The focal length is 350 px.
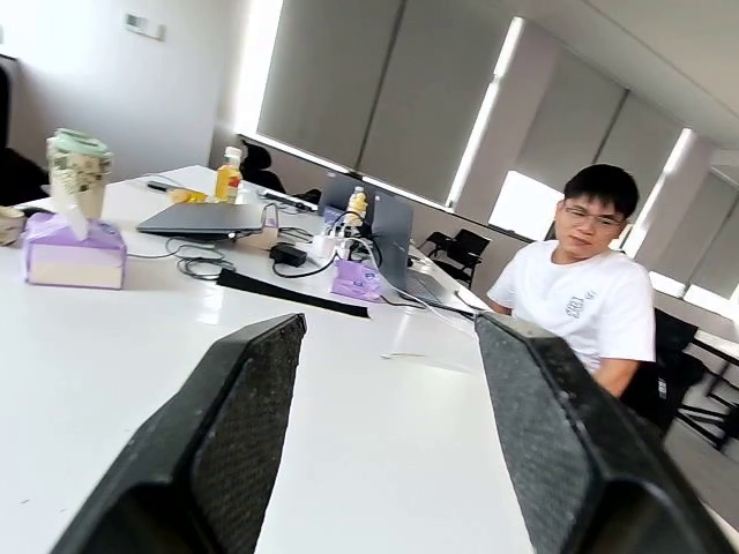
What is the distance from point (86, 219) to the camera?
1.572 ft

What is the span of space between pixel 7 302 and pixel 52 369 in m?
0.132

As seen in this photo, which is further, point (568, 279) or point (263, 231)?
point (568, 279)

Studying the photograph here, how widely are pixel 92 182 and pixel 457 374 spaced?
706 mm

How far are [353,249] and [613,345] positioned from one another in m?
0.782

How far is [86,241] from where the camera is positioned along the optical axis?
43.6cm

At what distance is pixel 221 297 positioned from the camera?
1.842 ft

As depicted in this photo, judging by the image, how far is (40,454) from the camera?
0.243 metres

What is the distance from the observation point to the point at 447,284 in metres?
1.236

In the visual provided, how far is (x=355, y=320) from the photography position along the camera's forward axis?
669 millimetres

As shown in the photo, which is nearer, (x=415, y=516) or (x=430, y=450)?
(x=415, y=516)

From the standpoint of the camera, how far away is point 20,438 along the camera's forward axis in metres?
0.248

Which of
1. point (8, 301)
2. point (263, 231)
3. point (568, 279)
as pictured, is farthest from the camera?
point (568, 279)

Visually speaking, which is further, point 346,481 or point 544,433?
point 346,481

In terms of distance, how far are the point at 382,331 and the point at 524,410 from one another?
594 millimetres

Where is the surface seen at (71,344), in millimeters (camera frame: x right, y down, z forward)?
(-310, 44, 350)

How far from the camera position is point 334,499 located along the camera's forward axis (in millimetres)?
298

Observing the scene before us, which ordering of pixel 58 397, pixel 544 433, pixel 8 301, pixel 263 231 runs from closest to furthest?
1. pixel 544 433
2. pixel 58 397
3. pixel 8 301
4. pixel 263 231

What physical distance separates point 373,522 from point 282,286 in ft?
1.585

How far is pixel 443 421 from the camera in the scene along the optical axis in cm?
46.0

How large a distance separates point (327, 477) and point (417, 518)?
8.7 centimetres

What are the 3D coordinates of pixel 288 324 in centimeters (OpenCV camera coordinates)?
(-2.4, 0.6, 9.1)

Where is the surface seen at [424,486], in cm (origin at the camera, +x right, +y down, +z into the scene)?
(4.2, 18.4, 34.7)
